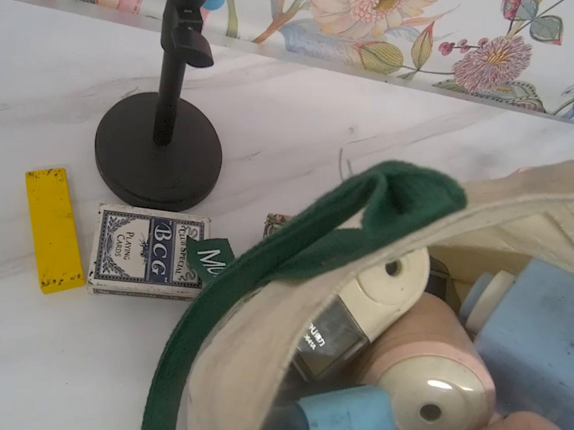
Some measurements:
**A gripper sweeps horizontally across the image from the right edge to the left edge. Which does it pass first, the yellow bar or the card deck?
(a) the card deck (b) the yellow bar**
(a)

**When the yellow bar is spotted after the card deck during a straight side-to-side glance across the photo, toward which side, right or left, is the glance moving?
(a) left (b) right**
(a)

